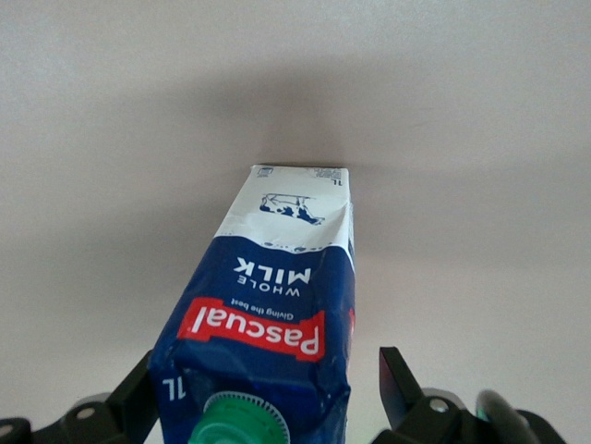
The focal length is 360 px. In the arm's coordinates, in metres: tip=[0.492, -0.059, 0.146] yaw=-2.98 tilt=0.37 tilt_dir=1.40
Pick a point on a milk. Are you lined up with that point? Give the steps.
Milk: at (268, 325)
Spot straight below the gripper: (305, 216)
Gap right in the picture ≈ 0.003 m
Gap up in the picture ≈ 0.034 m, ignoring height (the point only appears below the landing spot because of the viewpoint)
Picture right, in the arm's axes = (cos(yaw), sin(yaw)) = (cos(-2.98), sin(-2.98)) = (-0.987, -0.161)
Picture up, in the arm's axes = (-sin(yaw), cos(yaw)) = (0.161, -0.987)
Move = gap right × picture right + gap up × picture up = 0.003 × (-0.987, -0.161) + 0.034 × (0.161, -0.987) = (0.003, -0.034) m
New position = tip + move = (0.492, -0.059) + (0.003, -0.034) = (0.495, -0.093) m
Distance to move = √(0.003² + (-0.034)²) = 0.034 m
Lined up (within 0.02 m)? 0.034 ≥ 0.02, so no
